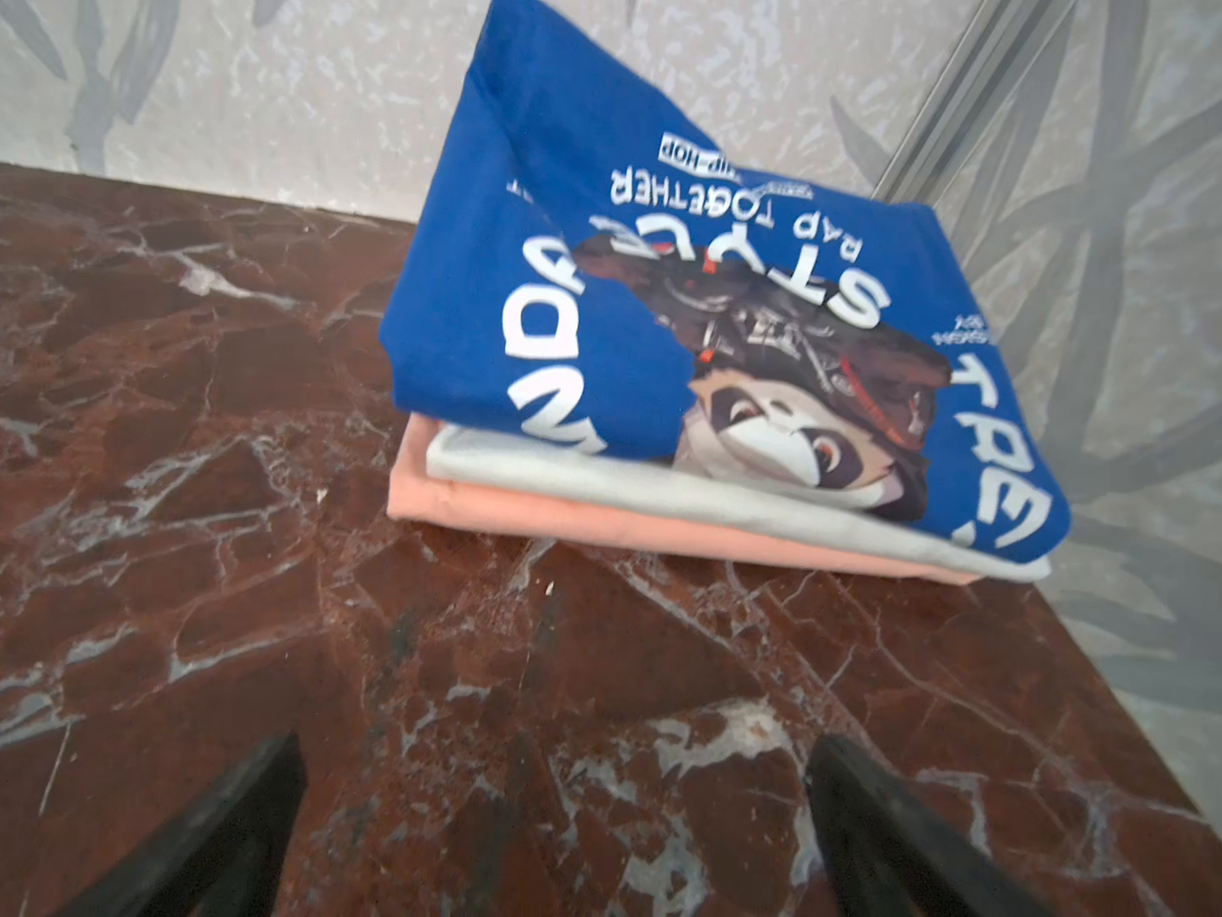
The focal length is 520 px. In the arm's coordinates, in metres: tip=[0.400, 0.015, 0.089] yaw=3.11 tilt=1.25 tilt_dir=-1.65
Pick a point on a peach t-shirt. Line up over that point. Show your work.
Peach t-shirt: at (587, 520)
Going straight down, the gripper lands at: (504, 849)
Error right in the image ≈ 0.026 m
Error up in the image ≈ 0.100 m
Image right, in the arm's axes = (cos(yaw), sin(yaw)) = (cos(3.11), sin(3.11)) = (-1.000, 0.032)
Image up, in the arm's axes = (-sin(yaw), cos(yaw)) = (-0.032, -1.000)
Move = error right × image right + error up × image up = 0.026 × (-1.000, 0.032) + 0.100 × (-0.032, -1.000) = (-0.029, -0.099) m
New position = tip + move = (0.400, 0.015) + (-0.029, -0.099) = (0.371, -0.084) m
Distance to move = √((-0.029)² + (-0.099)²) = 0.103 m
Lined up before moving (within 0.02 m)? 0.103 ≥ 0.02, so no
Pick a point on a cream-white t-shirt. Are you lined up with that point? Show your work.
Cream-white t-shirt: at (627, 485)
Going straight down, the gripper lands at: (504, 849)
Error right in the image ≈ 0.038 m
Error up in the image ≈ 0.102 m
Image right, in the arm's axes = (cos(yaw), sin(yaw)) = (cos(3.11), sin(3.11)) = (-1.000, 0.032)
Image up, in the arm's axes = (-sin(yaw), cos(yaw)) = (-0.032, -1.000)
Move = error right × image right + error up × image up = 0.038 × (-1.000, 0.032) + 0.102 × (-0.032, -1.000) = (-0.041, -0.101) m
New position = tip + move = (0.400, 0.015) + (-0.041, -0.101) = (0.359, -0.086) m
Distance to move = √((-0.041)² + (-0.101)²) = 0.109 m
Lined up (within 0.02 m)? 0.109 ≥ 0.02, so no
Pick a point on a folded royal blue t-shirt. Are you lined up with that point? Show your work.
Folded royal blue t-shirt: at (706, 316)
Going straight down, the gripper lands at: (504, 849)
Error right in the image ≈ 0.071 m
Error up in the image ≈ 0.166 m
Image right, in the arm's axes = (cos(yaw), sin(yaw)) = (cos(3.11), sin(3.11)) = (-1.000, 0.032)
Image up, in the arm's axes = (-sin(yaw), cos(yaw)) = (-0.032, -1.000)
Move = error right × image right + error up × image up = 0.071 × (-1.000, 0.032) + 0.166 × (-0.032, -1.000) = (-0.076, -0.164) m
New position = tip + move = (0.400, 0.015) + (-0.076, -0.164) = (0.324, -0.149) m
Distance to move = √((-0.076)² + (-0.164)²) = 0.181 m
Lined up (within 0.02 m)? 0.181 ≥ 0.02, so no
